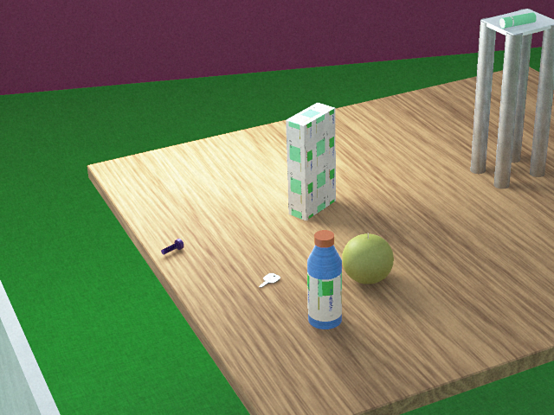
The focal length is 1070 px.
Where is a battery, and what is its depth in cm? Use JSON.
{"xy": [518, 20], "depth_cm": 189.3}
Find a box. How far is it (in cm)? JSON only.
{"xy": [311, 160], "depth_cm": 189.5}
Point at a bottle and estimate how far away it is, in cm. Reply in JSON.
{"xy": [325, 283], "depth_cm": 161.3}
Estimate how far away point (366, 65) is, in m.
4.519
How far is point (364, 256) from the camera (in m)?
1.714
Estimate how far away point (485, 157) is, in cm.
206.3
